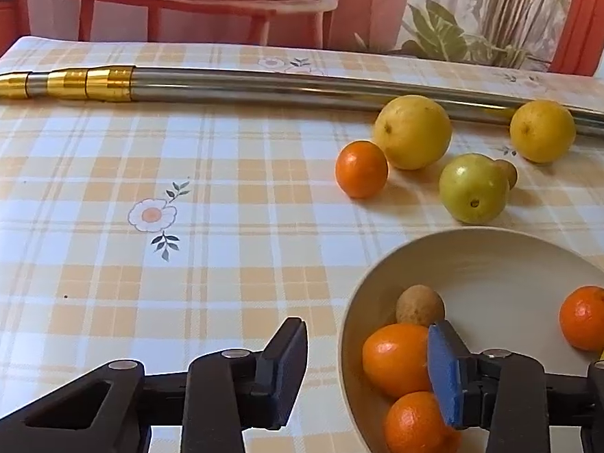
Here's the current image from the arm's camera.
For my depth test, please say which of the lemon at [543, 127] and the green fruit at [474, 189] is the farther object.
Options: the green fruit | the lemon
the lemon
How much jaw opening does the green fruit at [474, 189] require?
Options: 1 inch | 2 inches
2 inches
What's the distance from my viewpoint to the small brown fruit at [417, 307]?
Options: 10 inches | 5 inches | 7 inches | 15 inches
10 inches
